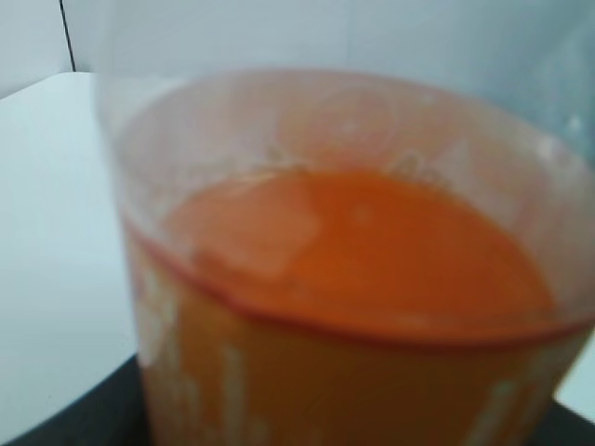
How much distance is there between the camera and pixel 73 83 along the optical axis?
0.62 meters

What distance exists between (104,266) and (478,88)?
0.54 m

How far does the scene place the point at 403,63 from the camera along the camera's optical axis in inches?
24.96

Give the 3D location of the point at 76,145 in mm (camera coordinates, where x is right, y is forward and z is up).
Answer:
(-223, 464, 63)

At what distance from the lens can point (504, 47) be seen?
608mm

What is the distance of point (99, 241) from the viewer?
33.6cm

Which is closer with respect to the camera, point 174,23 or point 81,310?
point 81,310

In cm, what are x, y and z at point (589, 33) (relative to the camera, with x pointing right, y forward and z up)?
(37.0, 58.2, 22.0)

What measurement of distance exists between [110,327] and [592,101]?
0.65 metres

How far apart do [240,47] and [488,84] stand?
34.5 cm

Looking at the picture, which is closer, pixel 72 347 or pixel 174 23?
pixel 72 347

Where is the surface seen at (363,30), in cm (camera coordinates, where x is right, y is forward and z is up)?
(8.9, 61.5, 23.8)

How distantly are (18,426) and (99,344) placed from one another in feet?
0.17

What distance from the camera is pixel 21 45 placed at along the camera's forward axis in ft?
1.93

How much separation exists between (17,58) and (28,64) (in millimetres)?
19

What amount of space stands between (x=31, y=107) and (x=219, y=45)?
25.0 cm

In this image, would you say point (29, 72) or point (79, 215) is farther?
point (29, 72)

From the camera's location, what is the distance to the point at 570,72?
613mm

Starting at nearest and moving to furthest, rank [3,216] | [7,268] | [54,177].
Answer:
[7,268]
[3,216]
[54,177]

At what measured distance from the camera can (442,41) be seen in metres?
0.61

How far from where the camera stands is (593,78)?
24.06 inches

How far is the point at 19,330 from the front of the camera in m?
0.27

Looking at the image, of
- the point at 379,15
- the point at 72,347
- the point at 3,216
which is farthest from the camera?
the point at 379,15
